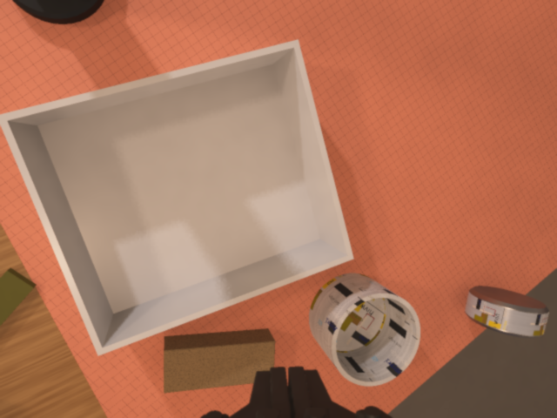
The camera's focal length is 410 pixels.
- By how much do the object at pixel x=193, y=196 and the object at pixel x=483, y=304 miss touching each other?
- 190 mm
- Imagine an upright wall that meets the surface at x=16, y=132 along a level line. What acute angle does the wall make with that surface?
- 1 deg
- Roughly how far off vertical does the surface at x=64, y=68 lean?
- 90 deg
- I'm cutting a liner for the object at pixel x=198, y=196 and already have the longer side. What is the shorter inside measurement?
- 192 mm
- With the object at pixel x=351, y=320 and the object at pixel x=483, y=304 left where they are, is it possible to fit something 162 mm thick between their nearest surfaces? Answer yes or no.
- No
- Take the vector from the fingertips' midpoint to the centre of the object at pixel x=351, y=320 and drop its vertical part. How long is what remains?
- 198 mm
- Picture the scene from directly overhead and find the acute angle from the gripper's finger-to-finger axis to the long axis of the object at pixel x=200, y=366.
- 2 deg
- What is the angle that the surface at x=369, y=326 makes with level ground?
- 0 deg
